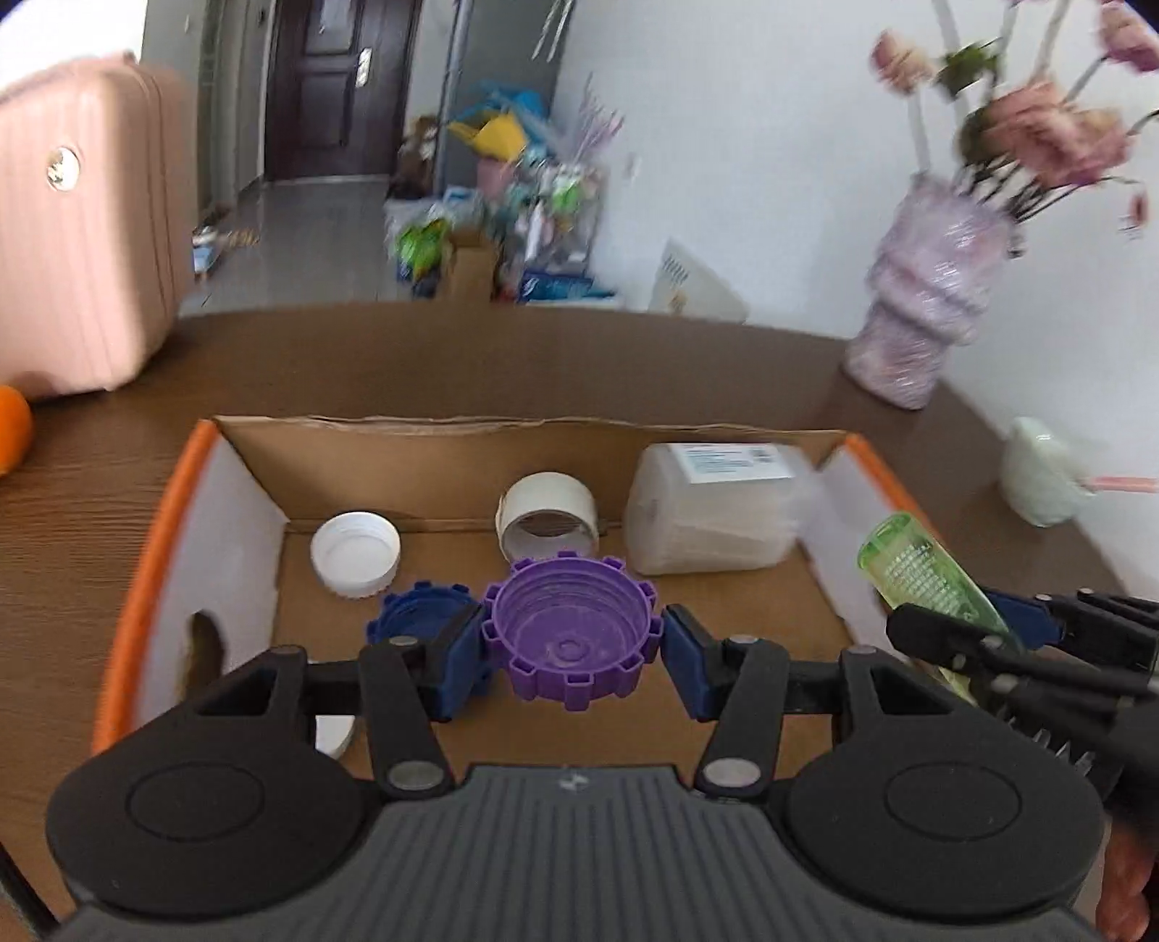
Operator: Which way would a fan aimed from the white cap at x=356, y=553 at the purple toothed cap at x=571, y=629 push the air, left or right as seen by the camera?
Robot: right
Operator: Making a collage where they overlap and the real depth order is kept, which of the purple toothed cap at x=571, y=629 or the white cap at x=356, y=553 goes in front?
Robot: the purple toothed cap
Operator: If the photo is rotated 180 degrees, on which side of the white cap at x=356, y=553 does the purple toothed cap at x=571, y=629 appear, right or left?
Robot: left
